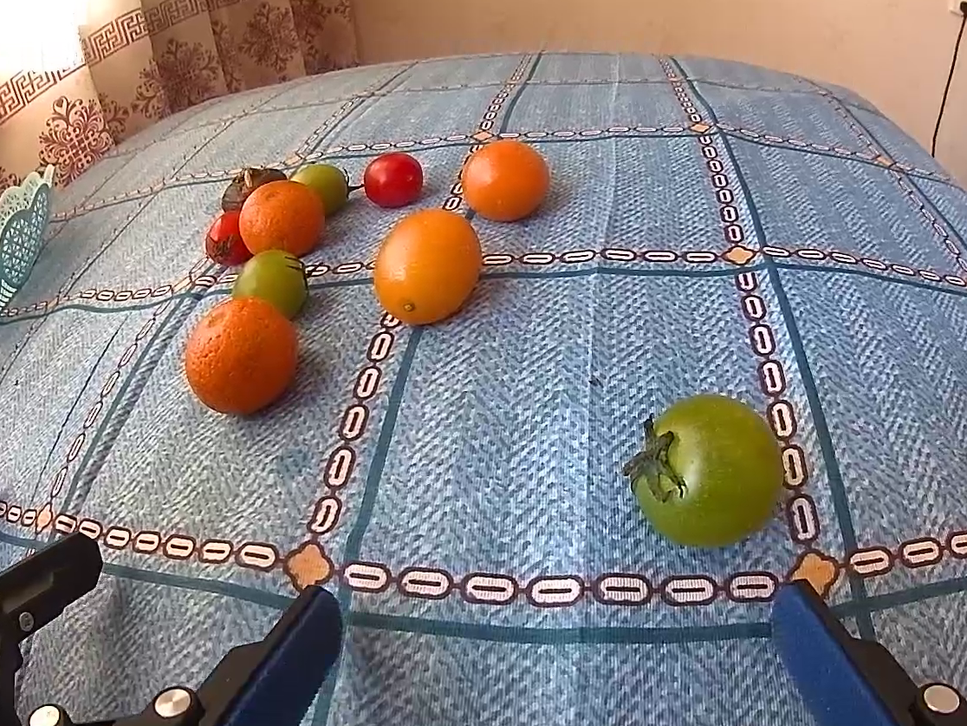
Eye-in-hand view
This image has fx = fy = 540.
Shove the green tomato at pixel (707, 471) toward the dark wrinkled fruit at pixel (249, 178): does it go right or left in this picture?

left

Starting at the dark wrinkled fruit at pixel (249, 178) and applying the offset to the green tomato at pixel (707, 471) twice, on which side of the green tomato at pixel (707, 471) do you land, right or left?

right

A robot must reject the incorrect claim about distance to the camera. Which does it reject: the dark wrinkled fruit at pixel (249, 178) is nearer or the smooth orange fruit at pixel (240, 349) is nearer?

the dark wrinkled fruit is nearer

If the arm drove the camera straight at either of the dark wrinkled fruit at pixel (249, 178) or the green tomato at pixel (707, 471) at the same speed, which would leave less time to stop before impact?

the green tomato

